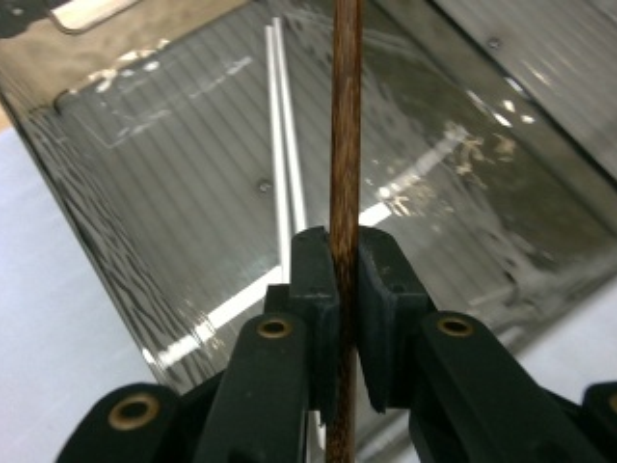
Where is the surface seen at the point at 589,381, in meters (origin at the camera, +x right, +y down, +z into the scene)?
(0.136, 0.072, 0.202)

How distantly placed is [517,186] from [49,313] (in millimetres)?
262

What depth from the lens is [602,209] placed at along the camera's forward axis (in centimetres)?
15.2

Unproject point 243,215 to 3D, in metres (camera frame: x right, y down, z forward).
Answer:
(-0.035, -0.009, 0.229)

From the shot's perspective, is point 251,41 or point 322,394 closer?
point 322,394

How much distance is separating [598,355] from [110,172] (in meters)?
0.28

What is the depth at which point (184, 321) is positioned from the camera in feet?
0.69

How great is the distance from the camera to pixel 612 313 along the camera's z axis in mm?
212

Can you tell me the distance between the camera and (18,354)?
0.691 ft

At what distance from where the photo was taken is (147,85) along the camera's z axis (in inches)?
10.11

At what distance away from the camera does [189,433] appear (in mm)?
61

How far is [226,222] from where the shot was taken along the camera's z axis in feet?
0.75

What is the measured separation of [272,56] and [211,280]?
0.468 feet

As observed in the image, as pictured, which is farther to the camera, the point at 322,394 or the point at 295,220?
the point at 295,220

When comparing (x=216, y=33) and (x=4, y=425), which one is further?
(x=216, y=33)

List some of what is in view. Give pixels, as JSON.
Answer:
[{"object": "brown chopstick", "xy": [344, 145]}]

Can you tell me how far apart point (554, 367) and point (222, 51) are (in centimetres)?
25.8

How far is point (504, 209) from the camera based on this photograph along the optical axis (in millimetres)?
228
